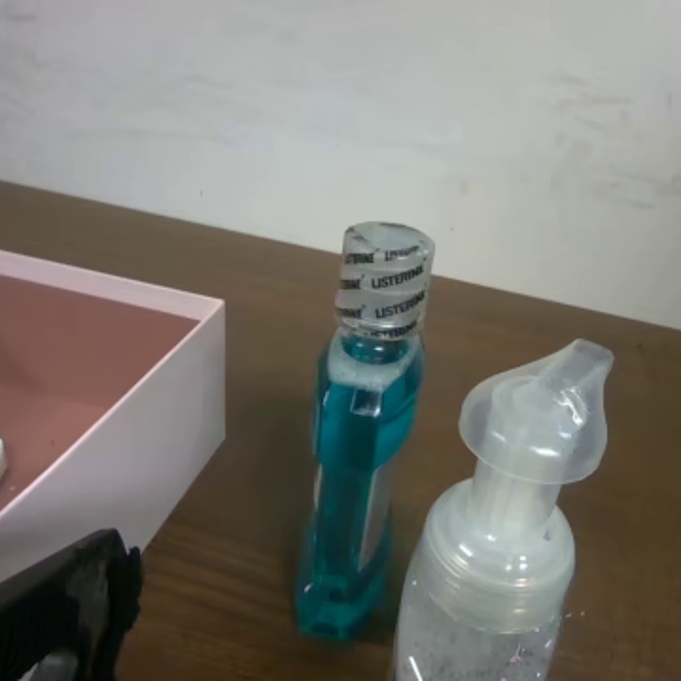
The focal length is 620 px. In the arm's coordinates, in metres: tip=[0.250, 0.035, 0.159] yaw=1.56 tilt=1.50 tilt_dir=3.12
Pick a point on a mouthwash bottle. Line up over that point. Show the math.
Mouthwash bottle: pixel (373, 360)
Going straight down, the gripper lands: below the picture
Gap right in the picture ≈ -0.013 m
Gap up in the picture ≈ 0.116 m
Picture right, in the arm's axes = (cos(yaw), sin(yaw)) = (cos(1.56), sin(1.56)) = (0.011, 1.000)
Picture up, in the arm's axes = (-sin(yaw), cos(yaw)) = (-1.000, 0.011)
Move = gap right × picture right + gap up × picture up = -0.013 × (0.011, 1.000) + 0.116 × (-1.000, 0.011) = (-0.116, -0.012) m
Goal = tip + move = (0.250, 0.035) + (-0.116, -0.012) = (0.134, 0.023) m
Length of the move = √((-0.116)² + (-0.012)²) = 0.117 m
Lined up already (within 0.02 m)? 0.117 ≥ 0.02, so no
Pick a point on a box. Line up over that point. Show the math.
Box: pixel (86, 347)
Going straight down, the gripper lands: below the picture
Gap right in the picture ≈ -0.178 m
Gap up in the picture ≈ 0.235 m
Picture right, in the arm's axes = (cos(yaw), sin(yaw)) = (cos(1.56), sin(1.56)) = (0.011, 1.000)
Picture up, in the arm's axes = (-sin(yaw), cos(yaw)) = (-1.000, 0.011)
Move = gap right × picture right + gap up × picture up = -0.178 × (0.011, 1.000) + 0.235 × (-1.000, 0.011) = (-0.237, -0.175) m
Goal = tip + move = (0.250, 0.035) + (-0.237, -0.175) = (0.013, -0.140) m
Length of the move = √((-0.237)² + (-0.175)²) = 0.295 m
Lined up already (within 0.02 m)? 0.295 ≥ 0.02, so no
